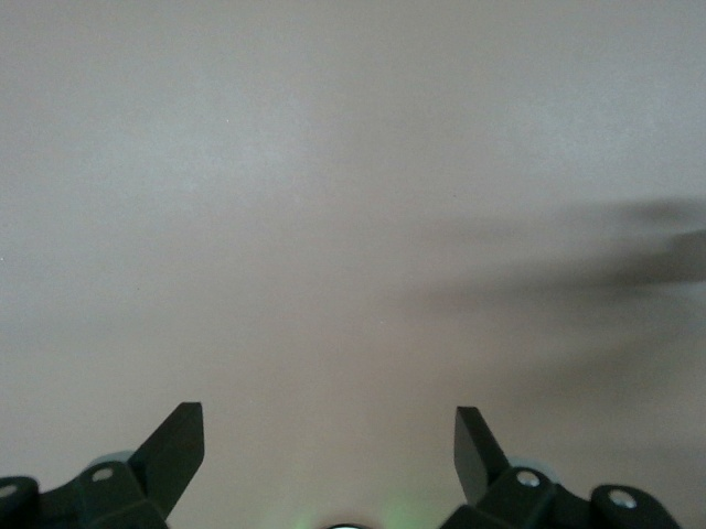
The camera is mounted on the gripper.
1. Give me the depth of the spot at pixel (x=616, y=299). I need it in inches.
24in.
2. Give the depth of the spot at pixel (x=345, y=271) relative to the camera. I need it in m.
0.60m.
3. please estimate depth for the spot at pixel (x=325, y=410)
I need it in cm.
64cm.
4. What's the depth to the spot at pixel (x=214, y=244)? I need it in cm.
59cm.
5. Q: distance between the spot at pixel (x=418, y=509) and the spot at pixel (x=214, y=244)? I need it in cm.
51cm.
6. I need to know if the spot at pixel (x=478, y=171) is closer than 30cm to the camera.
No.
